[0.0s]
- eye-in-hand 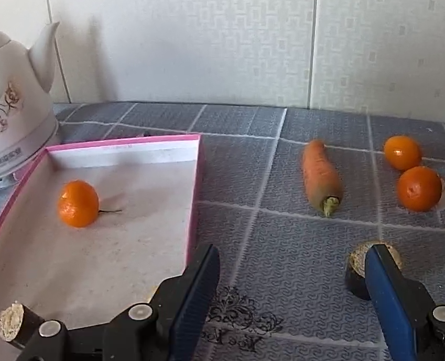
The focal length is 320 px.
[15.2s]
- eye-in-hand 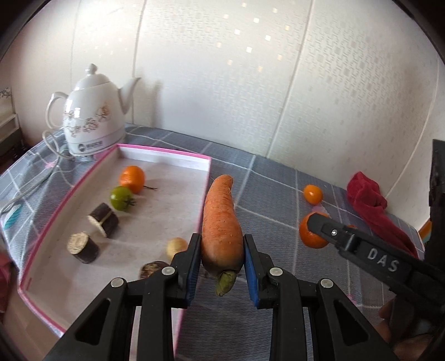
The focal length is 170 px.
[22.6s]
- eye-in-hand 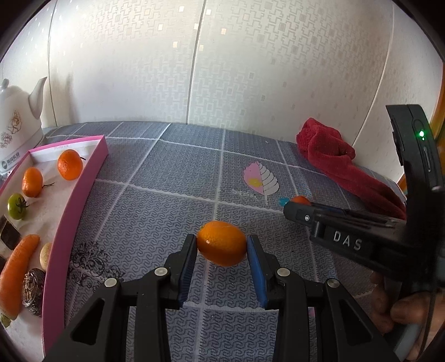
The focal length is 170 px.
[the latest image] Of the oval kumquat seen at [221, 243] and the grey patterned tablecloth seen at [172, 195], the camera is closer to the oval kumquat.
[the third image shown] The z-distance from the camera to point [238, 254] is 0.114 m.
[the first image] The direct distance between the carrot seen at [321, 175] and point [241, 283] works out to 0.108 m.
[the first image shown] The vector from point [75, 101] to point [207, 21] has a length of 0.274 m.
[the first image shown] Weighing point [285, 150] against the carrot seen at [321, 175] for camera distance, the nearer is the carrot seen at [321, 175].
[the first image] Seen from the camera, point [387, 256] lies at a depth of 0.095 m.
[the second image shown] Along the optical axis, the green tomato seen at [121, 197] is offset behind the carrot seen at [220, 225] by 0.078 m.
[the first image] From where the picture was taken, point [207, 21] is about 0.360 m away.
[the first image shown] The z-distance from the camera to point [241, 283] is 0.217 m.
